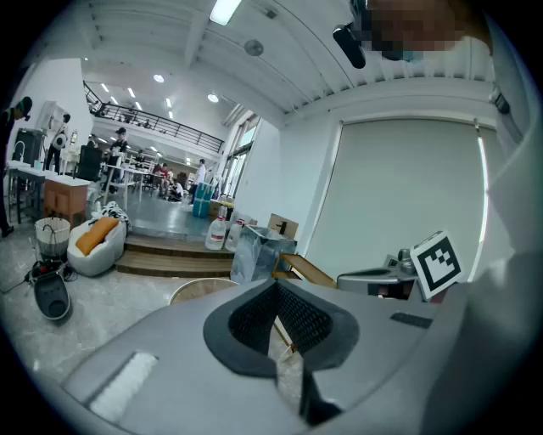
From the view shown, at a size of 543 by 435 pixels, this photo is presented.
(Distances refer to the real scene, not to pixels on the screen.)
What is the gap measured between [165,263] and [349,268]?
2133 millimetres

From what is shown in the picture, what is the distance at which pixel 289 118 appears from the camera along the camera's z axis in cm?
203.3

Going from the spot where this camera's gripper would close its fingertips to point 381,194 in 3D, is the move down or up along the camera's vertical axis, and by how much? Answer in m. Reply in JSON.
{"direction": "up", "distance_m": 0.274}

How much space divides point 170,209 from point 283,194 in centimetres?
289.1

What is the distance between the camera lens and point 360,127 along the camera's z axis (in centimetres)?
131.5

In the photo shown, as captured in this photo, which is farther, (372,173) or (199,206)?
(199,206)

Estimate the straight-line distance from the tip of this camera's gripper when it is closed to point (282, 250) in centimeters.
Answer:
131.6

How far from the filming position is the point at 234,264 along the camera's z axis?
61.99 inches

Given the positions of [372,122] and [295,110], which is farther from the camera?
[295,110]

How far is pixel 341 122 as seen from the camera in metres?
1.503

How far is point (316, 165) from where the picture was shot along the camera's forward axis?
5.027 ft

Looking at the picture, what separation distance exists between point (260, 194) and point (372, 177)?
1.830 m

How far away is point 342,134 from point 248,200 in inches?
84.36

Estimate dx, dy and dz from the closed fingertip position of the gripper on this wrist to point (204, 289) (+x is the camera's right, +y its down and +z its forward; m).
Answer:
(-0.536, 0.498, 0.716)

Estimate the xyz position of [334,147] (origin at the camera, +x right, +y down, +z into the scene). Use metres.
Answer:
(0.822, -0.936, 1.525)

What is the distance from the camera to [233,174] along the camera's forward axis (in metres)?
4.812

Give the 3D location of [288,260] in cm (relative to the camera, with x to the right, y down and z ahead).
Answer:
(13.4, 41.7, 117.8)

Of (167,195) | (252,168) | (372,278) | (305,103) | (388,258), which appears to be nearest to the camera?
(372,278)

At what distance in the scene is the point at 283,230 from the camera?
1.660m

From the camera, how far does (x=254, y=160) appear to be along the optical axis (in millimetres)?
2978

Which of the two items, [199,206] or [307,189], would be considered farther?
[199,206]

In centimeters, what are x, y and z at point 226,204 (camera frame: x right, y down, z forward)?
(-121.2, -30.8, 313.5)

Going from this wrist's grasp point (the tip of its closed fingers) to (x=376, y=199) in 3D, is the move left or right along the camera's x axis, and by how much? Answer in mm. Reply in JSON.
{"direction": "right", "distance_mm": 1054}

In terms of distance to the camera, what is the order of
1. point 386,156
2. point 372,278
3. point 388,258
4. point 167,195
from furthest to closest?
point 167,195 > point 386,156 > point 388,258 > point 372,278

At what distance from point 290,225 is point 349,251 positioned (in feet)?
2.515

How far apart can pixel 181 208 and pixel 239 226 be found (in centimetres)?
235.7

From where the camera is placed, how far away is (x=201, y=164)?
13.068 feet
